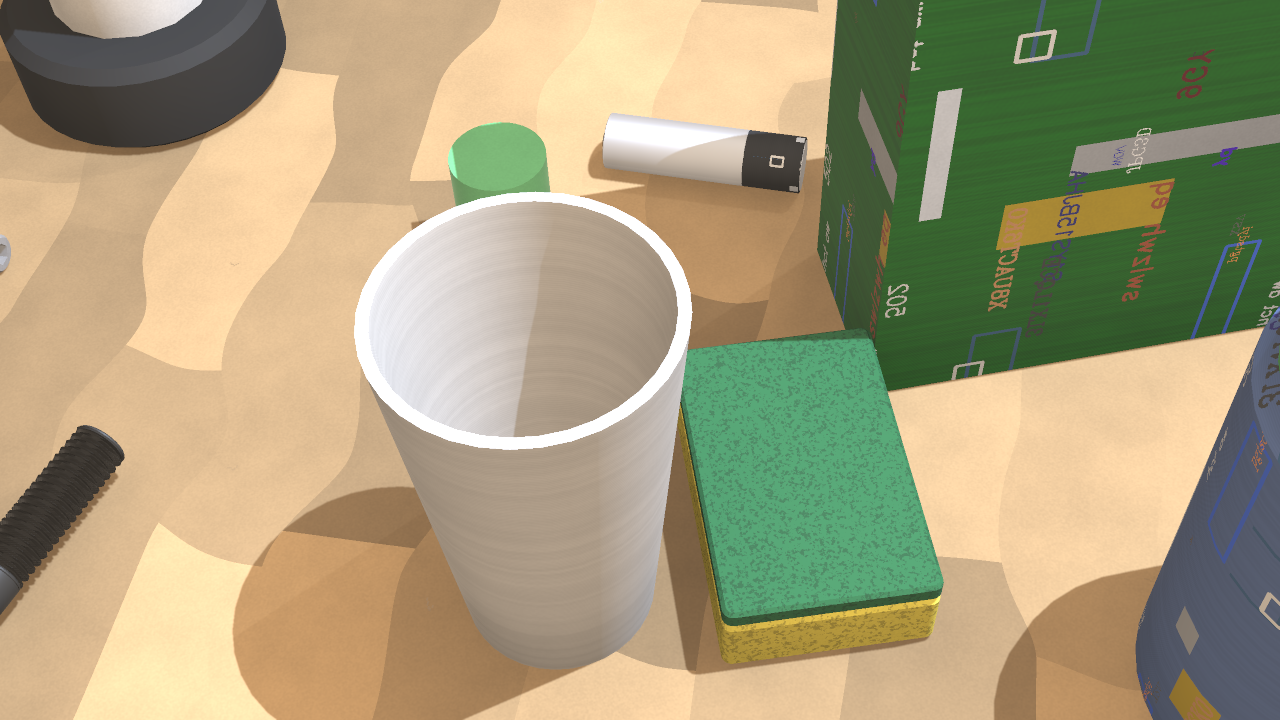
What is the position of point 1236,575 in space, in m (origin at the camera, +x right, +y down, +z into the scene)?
(0.125, 0.045, 0.333)

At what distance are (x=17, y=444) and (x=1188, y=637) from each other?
0.326 metres

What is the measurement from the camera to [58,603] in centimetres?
42.9

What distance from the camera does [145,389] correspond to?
1.558 ft

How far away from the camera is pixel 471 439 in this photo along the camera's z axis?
319 mm

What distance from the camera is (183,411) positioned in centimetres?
46.9

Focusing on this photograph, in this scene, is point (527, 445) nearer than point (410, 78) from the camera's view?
Yes

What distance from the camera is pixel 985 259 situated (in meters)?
0.426

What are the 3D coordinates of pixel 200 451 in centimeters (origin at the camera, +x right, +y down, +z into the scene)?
(-12.8, 2.7, 46.0)

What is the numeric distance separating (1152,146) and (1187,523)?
0.101 meters

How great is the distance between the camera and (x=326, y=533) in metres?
0.441

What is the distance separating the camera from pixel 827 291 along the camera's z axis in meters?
0.491

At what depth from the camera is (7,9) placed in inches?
21.08

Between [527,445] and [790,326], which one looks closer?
[527,445]

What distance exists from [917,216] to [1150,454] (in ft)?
0.345

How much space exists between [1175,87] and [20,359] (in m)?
0.341

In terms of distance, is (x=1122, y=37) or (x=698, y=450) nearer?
(x=1122, y=37)
